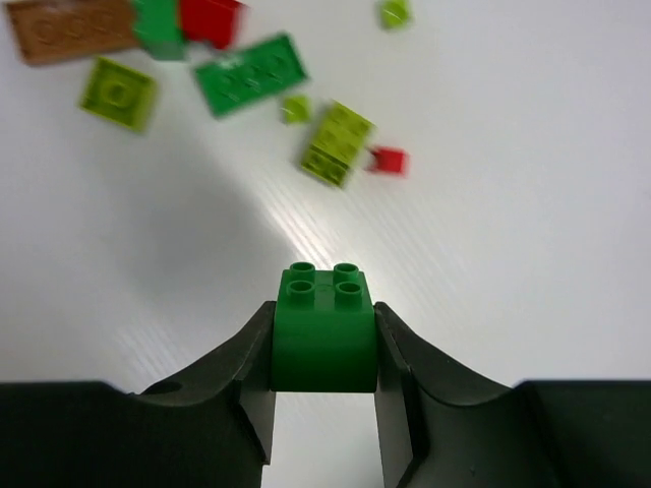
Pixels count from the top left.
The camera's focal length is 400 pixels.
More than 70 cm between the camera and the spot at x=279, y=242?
No.
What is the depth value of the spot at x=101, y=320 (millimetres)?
Around 248 mm.
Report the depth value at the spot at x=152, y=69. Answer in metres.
Around 0.242 m.
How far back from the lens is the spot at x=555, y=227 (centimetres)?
Around 31.0 cm.
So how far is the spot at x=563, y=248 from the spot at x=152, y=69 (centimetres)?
Around 31.9 cm.
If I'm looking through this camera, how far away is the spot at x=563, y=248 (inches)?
Around 12.3 in.
